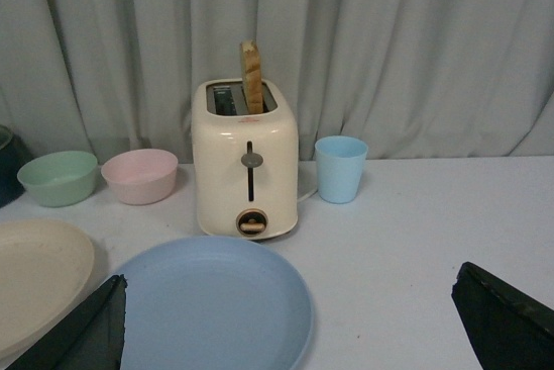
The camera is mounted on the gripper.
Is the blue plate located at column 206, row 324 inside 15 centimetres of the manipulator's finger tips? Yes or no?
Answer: No
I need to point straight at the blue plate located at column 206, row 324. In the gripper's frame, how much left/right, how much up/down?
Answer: Left: 4.5 centimetres and down: 26.4 centimetres
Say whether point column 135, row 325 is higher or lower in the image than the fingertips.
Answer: Lower
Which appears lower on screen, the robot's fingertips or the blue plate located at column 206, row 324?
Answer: The blue plate located at column 206, row 324
